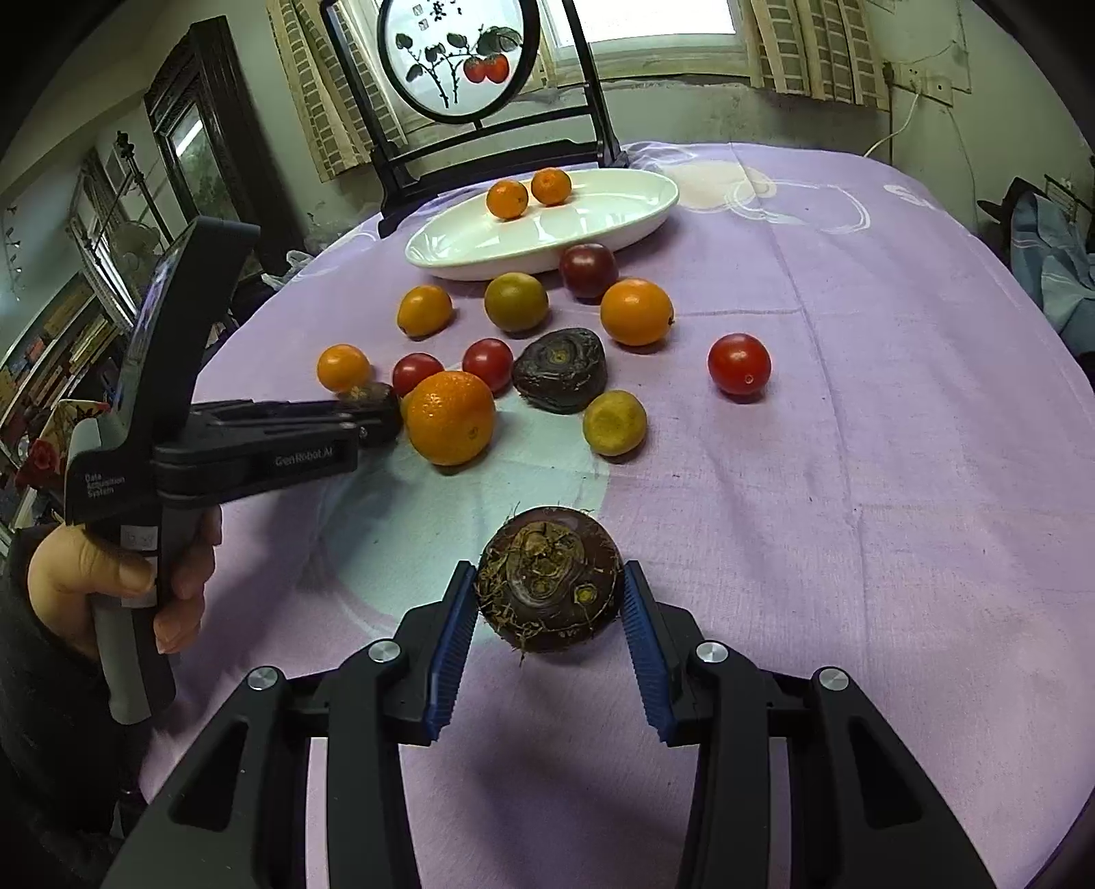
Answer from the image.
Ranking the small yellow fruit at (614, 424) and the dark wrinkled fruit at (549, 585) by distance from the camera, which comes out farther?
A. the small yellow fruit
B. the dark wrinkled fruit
A
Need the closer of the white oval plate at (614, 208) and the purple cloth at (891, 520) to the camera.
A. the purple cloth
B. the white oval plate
A
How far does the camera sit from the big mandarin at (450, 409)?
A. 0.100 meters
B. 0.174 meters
B
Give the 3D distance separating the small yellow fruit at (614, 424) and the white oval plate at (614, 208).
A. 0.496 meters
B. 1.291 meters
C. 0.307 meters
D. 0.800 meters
C
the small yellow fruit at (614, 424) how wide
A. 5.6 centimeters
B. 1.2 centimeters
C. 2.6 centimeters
C
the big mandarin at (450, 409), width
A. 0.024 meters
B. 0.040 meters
B
